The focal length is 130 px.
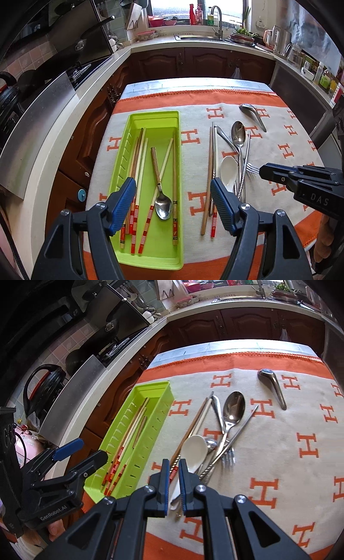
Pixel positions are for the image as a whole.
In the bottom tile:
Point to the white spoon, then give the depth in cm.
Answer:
(193,450), 20.4 cm

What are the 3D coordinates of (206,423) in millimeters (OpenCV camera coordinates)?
(63, -9, 238)

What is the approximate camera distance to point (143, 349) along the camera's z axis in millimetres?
548

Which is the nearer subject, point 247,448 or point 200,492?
point 200,492

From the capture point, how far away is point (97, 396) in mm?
378

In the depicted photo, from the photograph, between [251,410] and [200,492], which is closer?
[200,492]

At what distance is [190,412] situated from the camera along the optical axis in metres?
0.270

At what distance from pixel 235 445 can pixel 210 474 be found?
0.061 m

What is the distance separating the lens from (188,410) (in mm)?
272

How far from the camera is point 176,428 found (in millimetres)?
263

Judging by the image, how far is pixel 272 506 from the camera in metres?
0.117

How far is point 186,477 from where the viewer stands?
0.303 feet

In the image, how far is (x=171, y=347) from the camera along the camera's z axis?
0.746 m

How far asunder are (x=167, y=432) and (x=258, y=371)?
256mm

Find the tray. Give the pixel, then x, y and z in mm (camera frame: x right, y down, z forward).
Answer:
(150,388), at (-55, -102, 321)

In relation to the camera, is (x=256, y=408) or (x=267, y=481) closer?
(x=267, y=481)

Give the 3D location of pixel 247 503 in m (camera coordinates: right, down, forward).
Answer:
(0.046, 0.045, 0.061)

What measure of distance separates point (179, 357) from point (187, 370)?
0.405 feet

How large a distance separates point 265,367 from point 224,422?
19.4 cm
